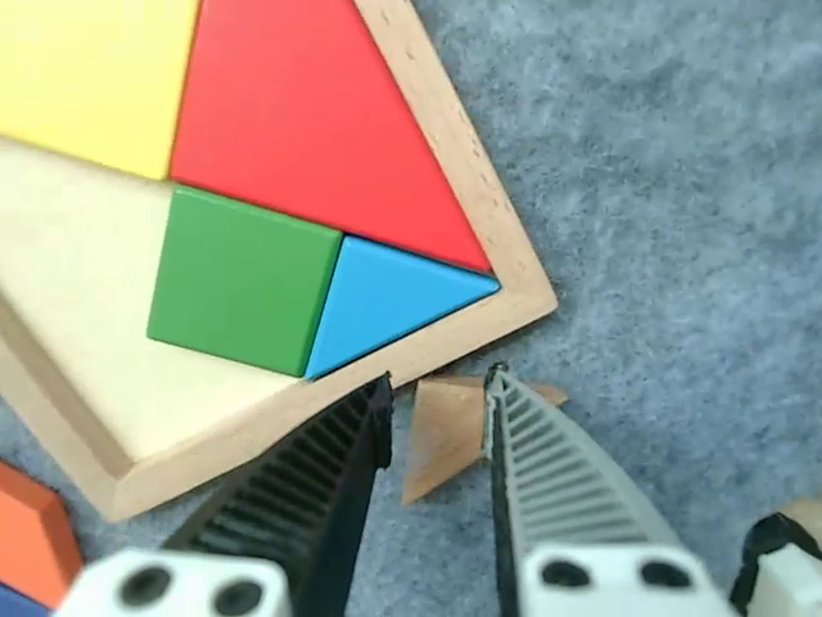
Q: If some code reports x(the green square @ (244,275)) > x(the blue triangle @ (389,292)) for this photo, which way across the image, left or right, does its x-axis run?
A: left
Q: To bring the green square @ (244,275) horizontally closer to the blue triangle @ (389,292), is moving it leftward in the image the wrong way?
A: yes
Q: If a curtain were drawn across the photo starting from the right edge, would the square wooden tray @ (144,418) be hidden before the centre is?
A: no
